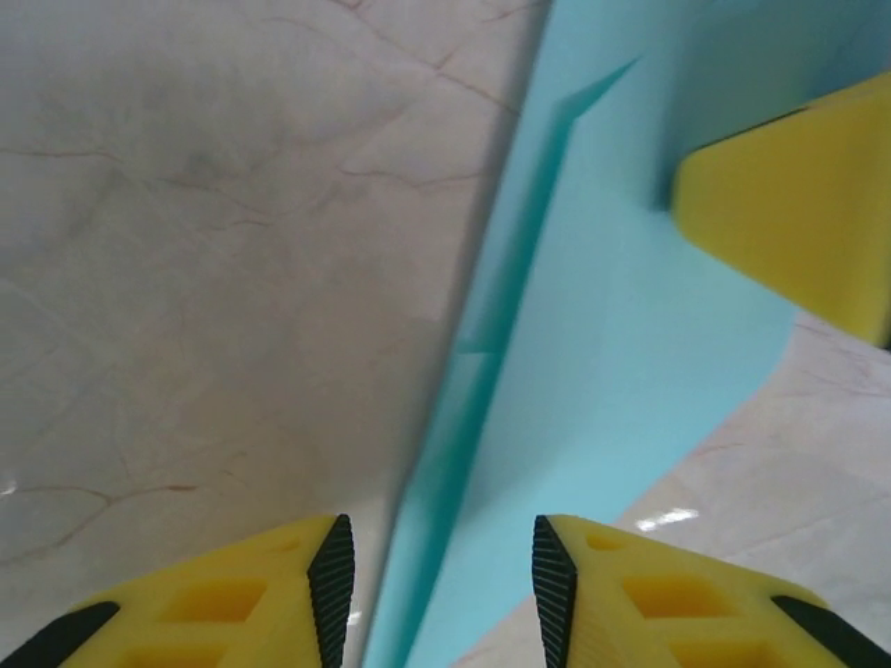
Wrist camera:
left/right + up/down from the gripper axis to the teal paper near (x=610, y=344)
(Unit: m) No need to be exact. 0.04 m right, 0.02 m up
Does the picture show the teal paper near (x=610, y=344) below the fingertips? no
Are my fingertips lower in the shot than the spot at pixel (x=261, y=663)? no
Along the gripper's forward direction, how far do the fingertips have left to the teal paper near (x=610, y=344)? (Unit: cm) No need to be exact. roughly 3 cm
